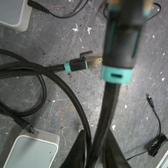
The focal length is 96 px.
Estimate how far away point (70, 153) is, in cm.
6.5
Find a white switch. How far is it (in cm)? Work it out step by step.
Location: (32, 152)
Opposite edges: (12, 145), (52, 162)
Apparent span = sqrt((52 - 12)^2 + (162 - 145)^2) = 43 px
True span: about 7.1 cm
Depth = focal length * true span / apparent span = 96 * 7.1 / 43 = 15.9 cm
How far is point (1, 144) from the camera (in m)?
0.169
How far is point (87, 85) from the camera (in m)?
0.189
